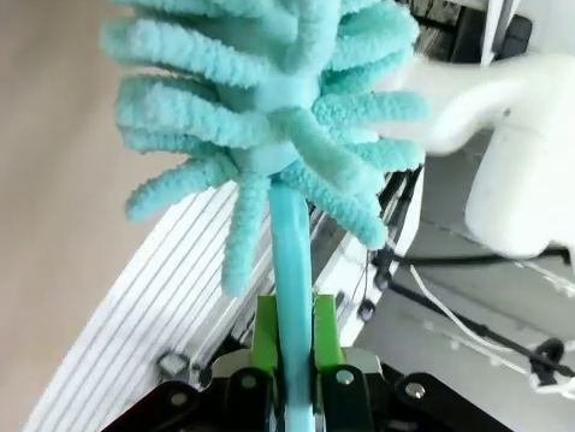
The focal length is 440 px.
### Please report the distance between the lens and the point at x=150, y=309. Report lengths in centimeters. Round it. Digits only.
56

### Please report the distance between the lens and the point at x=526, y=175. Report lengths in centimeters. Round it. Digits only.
41

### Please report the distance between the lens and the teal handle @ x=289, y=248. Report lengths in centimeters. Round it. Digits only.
11

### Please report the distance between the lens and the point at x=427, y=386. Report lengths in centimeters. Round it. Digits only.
10

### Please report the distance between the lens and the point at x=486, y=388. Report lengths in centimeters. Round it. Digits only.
220

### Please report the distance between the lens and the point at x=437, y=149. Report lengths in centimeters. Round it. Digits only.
49

